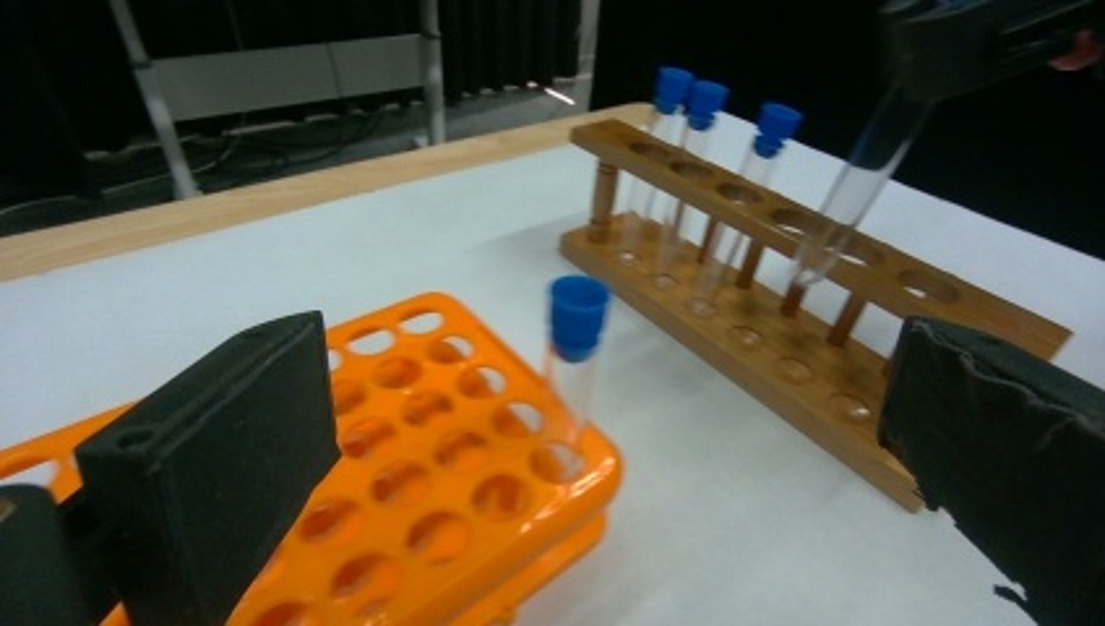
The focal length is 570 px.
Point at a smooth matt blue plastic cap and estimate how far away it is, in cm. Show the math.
Position in the image: (577, 293)
Opposite edges: (579, 277), (579, 361)
Size in pixels = 361 - 277 = 84 px
Actual size ~ 2.2 cm
Distance = focal length * actual size / size in pixels = 570 * 2.2 / 84 = 14.9 cm
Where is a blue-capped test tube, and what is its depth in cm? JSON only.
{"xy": [777, 123], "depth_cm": 24.5}
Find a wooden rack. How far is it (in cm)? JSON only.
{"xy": [793, 358], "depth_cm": 28.7}
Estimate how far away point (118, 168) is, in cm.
173.4
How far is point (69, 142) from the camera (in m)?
1.277
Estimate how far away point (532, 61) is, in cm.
248.8
